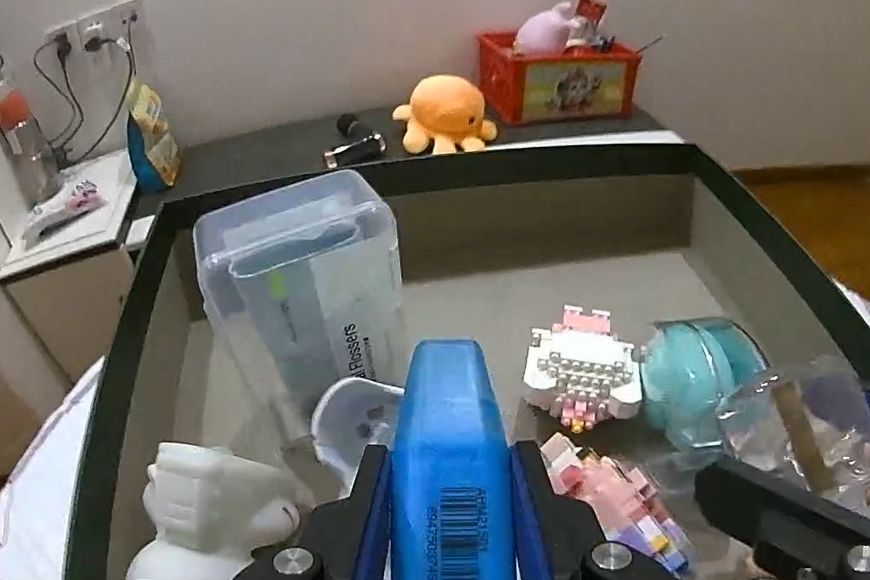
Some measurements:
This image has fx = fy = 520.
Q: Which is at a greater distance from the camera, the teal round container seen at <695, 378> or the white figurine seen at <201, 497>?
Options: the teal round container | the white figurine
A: the teal round container
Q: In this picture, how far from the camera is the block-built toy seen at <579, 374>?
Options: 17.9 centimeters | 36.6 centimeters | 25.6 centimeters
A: 17.9 centimeters
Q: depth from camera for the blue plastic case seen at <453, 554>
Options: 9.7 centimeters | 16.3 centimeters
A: 9.7 centimeters
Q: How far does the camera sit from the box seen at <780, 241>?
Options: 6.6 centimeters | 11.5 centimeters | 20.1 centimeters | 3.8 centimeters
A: 20.1 centimeters
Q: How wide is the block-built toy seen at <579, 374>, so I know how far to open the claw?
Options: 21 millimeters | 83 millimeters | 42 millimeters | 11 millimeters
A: 42 millimeters
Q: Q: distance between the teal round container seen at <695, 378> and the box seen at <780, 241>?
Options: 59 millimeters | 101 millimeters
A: 101 millimeters
